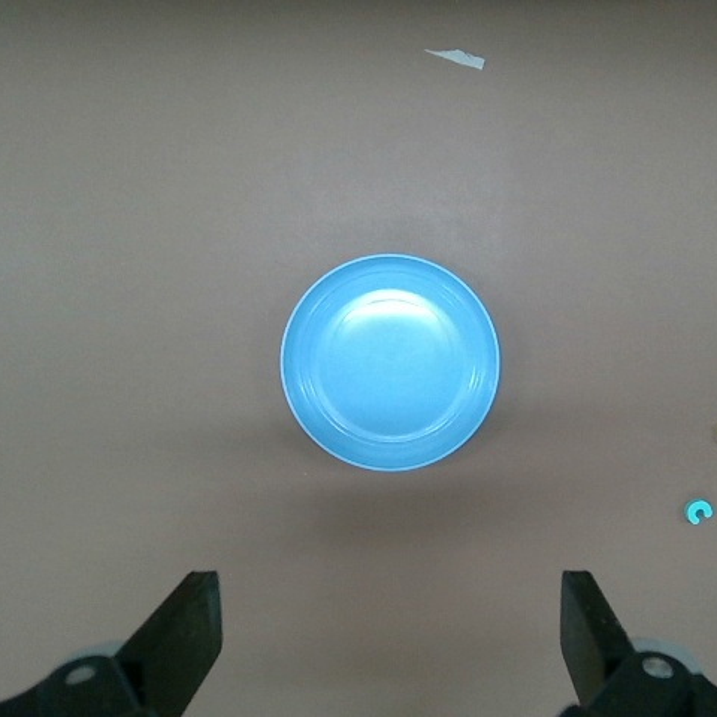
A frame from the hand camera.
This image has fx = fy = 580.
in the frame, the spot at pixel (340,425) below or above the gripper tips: above
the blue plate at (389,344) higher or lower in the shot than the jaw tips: higher
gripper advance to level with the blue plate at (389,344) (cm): 38
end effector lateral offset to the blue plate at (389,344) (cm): 3 left
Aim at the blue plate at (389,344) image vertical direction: up
